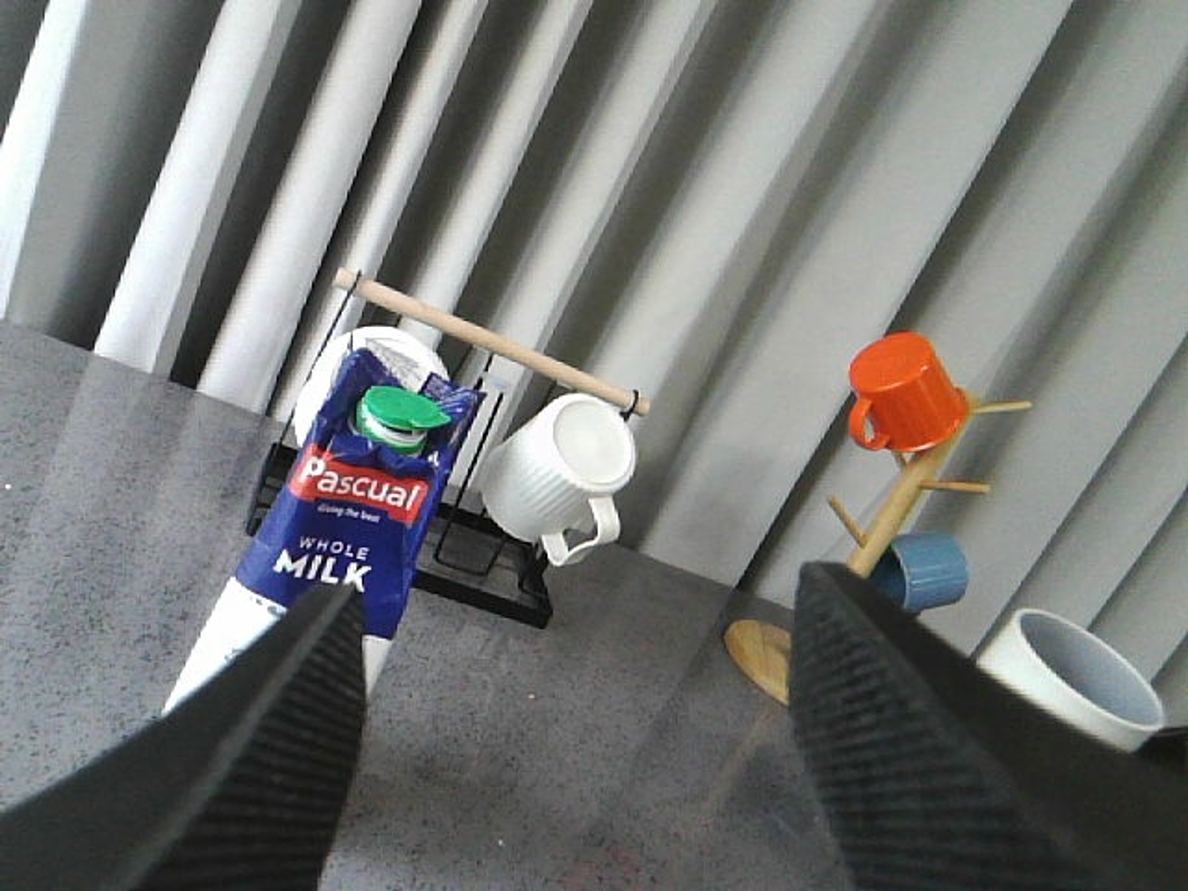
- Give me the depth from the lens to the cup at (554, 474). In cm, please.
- 59.8 cm.
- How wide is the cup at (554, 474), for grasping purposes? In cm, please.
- 11.3 cm.
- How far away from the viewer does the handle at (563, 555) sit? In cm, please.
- 65.1 cm.
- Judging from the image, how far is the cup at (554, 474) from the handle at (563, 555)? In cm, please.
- 8.1 cm.
